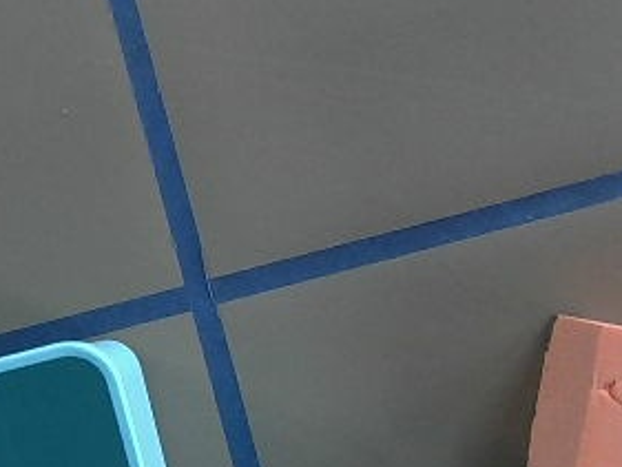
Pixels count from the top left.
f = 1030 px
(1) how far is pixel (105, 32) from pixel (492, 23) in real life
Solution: 14.2 cm
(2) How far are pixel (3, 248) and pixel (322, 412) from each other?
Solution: 13.4 cm
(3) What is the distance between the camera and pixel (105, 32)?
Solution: 38.0 cm
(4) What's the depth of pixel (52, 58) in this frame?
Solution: 37.9 cm
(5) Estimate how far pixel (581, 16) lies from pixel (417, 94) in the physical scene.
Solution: 6.6 cm
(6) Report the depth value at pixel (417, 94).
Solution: 38.6 cm
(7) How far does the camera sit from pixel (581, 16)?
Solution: 38.9 cm
